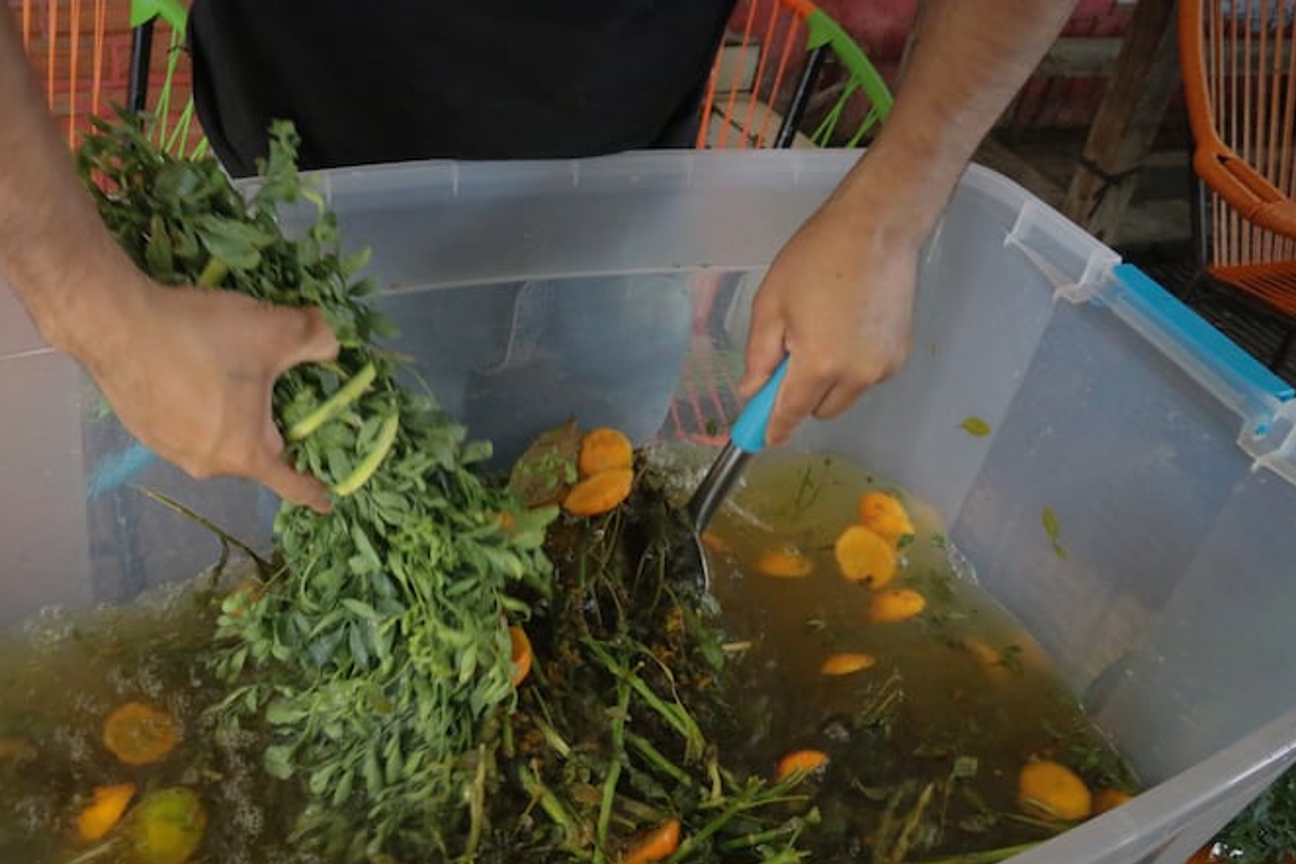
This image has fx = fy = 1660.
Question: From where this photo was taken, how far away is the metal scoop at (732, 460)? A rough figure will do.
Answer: 101 centimetres.

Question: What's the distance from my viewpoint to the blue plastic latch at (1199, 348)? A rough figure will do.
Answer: 97 centimetres.

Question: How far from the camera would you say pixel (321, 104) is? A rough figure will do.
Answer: 103 centimetres.

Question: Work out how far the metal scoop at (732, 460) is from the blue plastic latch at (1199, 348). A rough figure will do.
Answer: 28 centimetres.

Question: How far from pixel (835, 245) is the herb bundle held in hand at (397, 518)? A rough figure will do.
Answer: 28 centimetres.

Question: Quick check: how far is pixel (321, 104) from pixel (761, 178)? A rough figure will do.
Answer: 29 centimetres.

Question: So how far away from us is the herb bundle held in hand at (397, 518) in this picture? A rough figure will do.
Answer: 82 centimetres.

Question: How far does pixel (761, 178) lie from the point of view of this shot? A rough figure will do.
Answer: 108 centimetres.

